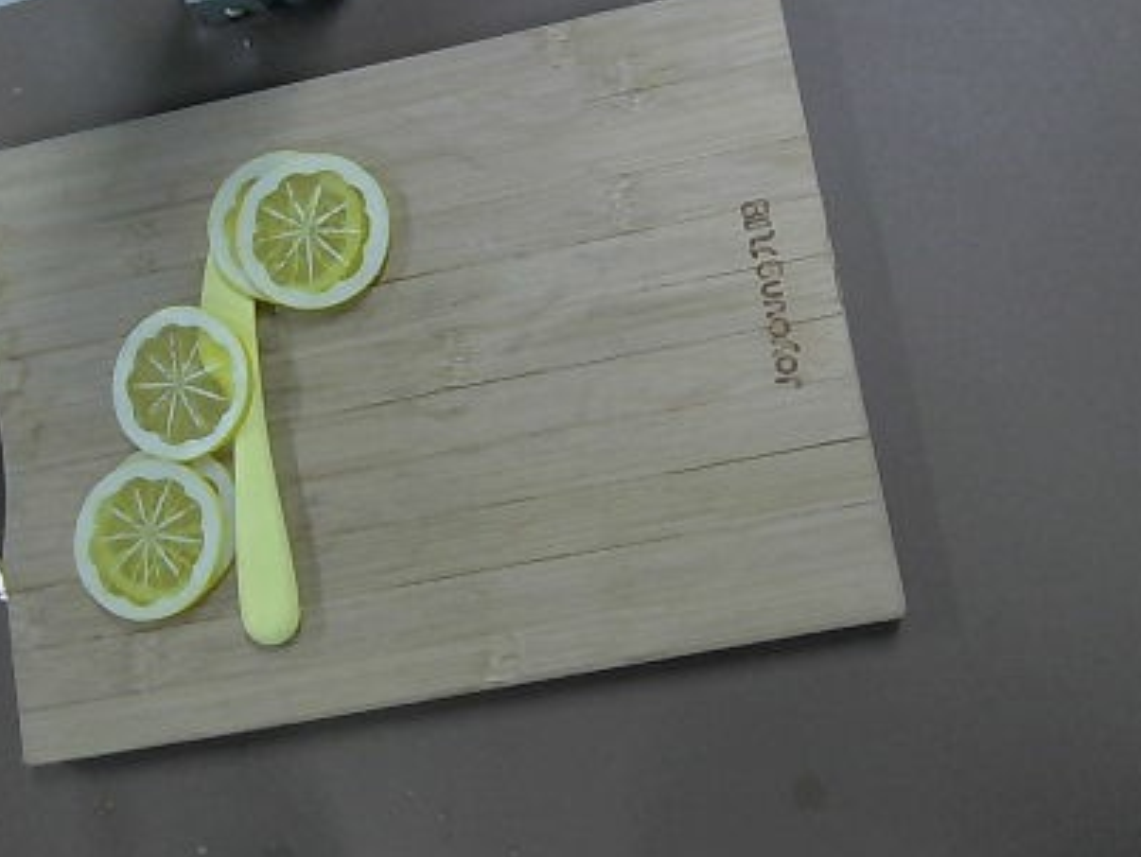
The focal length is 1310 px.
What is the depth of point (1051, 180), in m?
0.478
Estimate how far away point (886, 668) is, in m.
0.465
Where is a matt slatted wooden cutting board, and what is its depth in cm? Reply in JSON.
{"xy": [574, 446], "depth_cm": 47.4}
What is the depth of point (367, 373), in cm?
48.8
